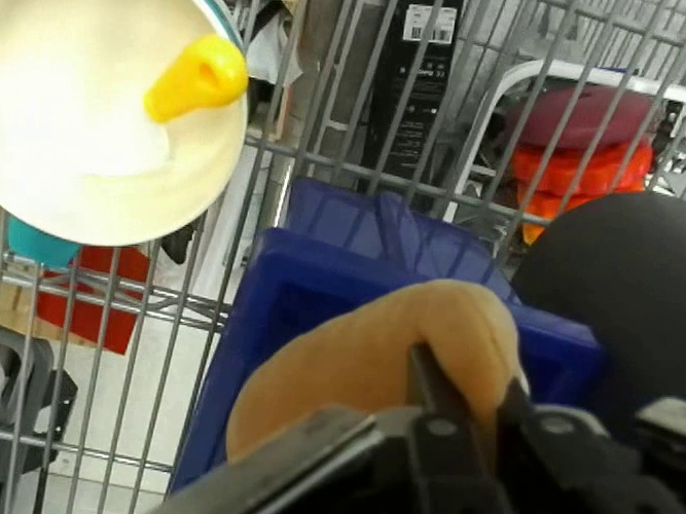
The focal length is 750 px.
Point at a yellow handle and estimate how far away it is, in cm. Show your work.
Pixel: (205, 78)
Edges: (185, 49), (201, 106)
Apparent size = √((201 − 185)² + (106 − 49)²) = 59 px
Physical size ≈ 2.1 cm
Depth = focal length × physical size ÷ apparent size = 750 × 2.1 ÷ 59 = 26.7 cm
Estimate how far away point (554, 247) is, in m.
0.376
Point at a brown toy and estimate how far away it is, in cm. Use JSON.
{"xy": [337, 368], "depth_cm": 17.8}
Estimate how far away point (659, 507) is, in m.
0.098
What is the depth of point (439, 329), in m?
0.163
